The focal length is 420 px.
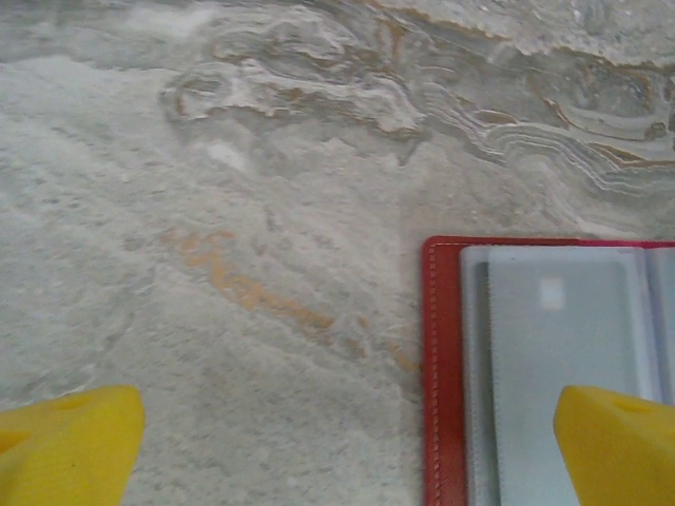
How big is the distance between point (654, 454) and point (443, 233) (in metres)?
0.10

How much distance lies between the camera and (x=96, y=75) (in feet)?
0.54

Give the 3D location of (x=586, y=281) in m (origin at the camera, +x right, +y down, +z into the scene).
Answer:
(0.092, 0.011, 0.155)

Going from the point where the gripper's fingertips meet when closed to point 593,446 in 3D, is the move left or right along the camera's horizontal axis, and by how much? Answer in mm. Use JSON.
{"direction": "right", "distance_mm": 47}

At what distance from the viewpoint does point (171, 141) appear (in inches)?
6.35

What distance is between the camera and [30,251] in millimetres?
154

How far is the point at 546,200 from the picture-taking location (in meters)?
0.16

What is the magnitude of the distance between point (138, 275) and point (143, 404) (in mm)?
46

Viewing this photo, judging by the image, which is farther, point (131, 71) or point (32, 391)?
point (131, 71)

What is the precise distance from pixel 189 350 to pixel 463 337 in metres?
0.10

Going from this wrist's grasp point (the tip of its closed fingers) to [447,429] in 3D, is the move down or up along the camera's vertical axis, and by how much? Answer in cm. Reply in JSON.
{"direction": "down", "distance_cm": 2.7}

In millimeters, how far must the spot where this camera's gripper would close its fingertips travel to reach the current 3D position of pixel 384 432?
61

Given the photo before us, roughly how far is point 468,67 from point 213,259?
12.8 cm

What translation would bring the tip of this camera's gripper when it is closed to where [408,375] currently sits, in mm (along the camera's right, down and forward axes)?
(22, 9, 56)

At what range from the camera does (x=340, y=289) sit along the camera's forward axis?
0.15 meters

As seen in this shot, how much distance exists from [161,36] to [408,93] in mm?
104

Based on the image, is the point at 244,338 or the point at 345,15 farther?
the point at 345,15

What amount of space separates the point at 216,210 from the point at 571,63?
0.16 metres

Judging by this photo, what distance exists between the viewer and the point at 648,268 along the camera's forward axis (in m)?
0.16

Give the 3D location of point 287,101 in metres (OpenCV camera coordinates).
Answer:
(-0.022, -0.061, 0.165)

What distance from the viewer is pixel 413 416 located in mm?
146

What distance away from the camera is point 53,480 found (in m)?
0.07

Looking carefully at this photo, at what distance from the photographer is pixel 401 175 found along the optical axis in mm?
161

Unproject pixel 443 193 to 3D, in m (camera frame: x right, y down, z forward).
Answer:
(0.039, -0.023, 0.160)
